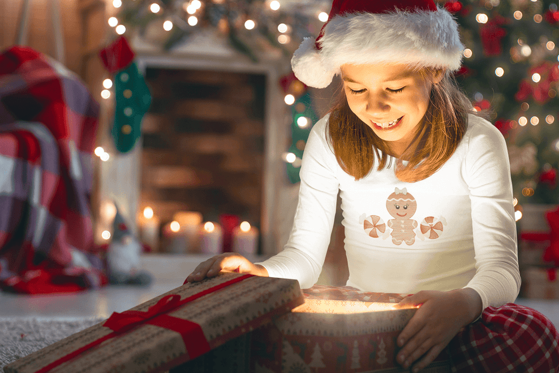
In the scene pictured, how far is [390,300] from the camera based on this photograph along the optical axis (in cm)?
95

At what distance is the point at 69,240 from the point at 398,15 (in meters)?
1.75

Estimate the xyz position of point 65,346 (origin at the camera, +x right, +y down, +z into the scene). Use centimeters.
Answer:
(-27, 20, 90)

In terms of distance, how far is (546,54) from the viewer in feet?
8.52

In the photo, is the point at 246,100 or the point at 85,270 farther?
the point at 246,100

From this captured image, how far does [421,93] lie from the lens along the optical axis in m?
1.03

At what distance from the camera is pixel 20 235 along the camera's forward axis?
2.30 metres

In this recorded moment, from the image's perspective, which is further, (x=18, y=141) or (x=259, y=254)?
(x=259, y=254)

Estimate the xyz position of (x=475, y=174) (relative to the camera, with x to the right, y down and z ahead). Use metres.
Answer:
(0.29, -0.02, 1.03)

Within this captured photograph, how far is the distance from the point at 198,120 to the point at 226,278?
2.04 m

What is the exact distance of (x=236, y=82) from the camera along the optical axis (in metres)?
2.92

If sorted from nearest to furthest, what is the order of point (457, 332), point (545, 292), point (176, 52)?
point (457, 332)
point (545, 292)
point (176, 52)

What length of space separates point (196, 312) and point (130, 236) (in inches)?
63.9

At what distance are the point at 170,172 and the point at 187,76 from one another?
400 mm

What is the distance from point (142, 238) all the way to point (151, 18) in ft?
2.76

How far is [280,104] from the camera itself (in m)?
2.85

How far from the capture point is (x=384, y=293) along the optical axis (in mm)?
983

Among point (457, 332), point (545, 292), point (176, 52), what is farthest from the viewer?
point (176, 52)

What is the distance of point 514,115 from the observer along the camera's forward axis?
2586 mm

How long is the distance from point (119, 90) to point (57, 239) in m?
0.63

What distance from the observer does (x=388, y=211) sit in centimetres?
110

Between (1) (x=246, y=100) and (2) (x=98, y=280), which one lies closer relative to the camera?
(2) (x=98, y=280)

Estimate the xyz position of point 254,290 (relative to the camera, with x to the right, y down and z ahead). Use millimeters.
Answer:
(-30, 126, 853)
